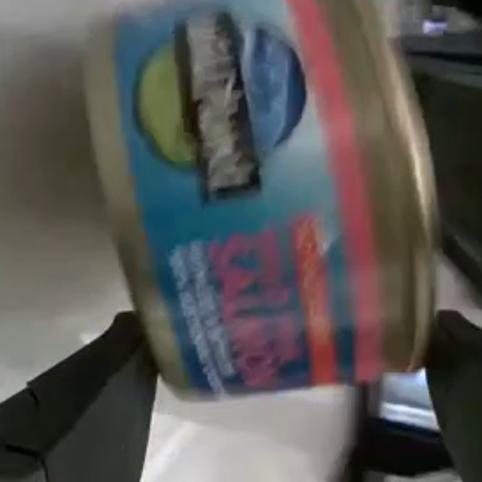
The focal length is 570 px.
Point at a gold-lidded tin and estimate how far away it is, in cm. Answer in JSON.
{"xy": [260, 138], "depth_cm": 8.0}
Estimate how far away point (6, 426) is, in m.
0.064
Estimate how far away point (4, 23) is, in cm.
10.0
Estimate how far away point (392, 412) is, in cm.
47.8
